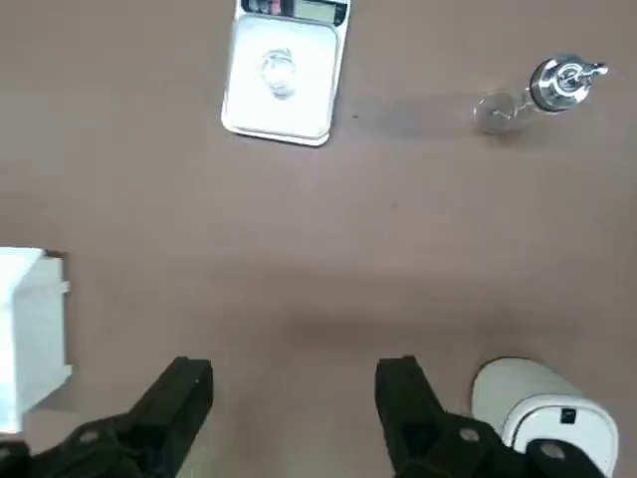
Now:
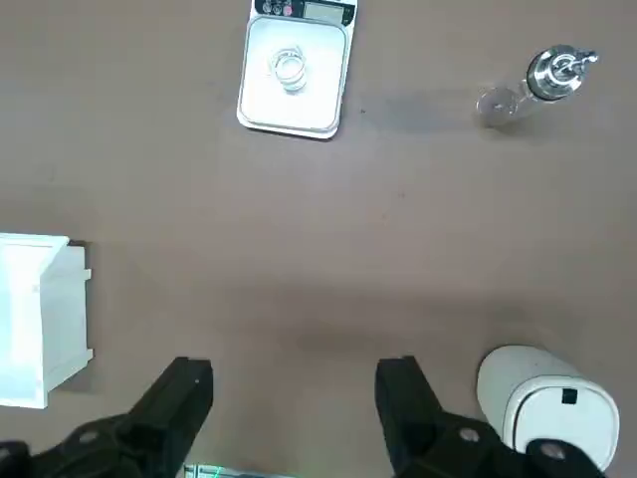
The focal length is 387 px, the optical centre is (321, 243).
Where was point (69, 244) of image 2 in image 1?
[45, 255]
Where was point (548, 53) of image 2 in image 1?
[554, 61]
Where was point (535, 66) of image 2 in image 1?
[540, 74]
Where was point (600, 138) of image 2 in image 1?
[600, 146]
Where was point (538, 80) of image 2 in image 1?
[542, 89]
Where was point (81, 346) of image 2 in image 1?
[58, 362]
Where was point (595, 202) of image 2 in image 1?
[594, 212]
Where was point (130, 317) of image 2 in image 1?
[112, 331]
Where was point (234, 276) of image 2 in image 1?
[221, 288]
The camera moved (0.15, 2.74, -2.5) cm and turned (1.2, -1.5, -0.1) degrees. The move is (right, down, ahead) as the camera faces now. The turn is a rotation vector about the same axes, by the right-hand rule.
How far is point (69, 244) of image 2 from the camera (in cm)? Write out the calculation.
Match in image 1: (45, 255)
Lens distortion: small
Without the rotation = (45, 255) rotated by (-1.2, 1.5, 0.1) degrees = (60, 262)
Shift in y = 262 - 244 = 18 px
Pixels from centre = 262 - 243 = 19 px
Depth = (focal length × move down - pixels from centre × move ahead) / shift = (387 × 2.74 - 19 × (-2.5)) / 18 = (1060.38 - (-47.5)) / 18 = 1107.88 / 18 = 61.5 cm
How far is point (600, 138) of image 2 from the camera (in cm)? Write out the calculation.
Match in image 1: (600, 146)
Lens distortion: small
Without the rotation = (600, 146) rotated by (-1.2, 1.5, 0.1) degrees = (614, 153)
Shift in y = 153 - 138 = 15 px
Pixels from centre = 153 - 243 = -90 px
Depth = (focal length × move down - pixels from centre × move ahead) / shift = (387 × 2.74 - (-90) × (-2.5)) / 15 = (1060.38 - 225) / 15 = 835.38 / 15 = 55.7 cm
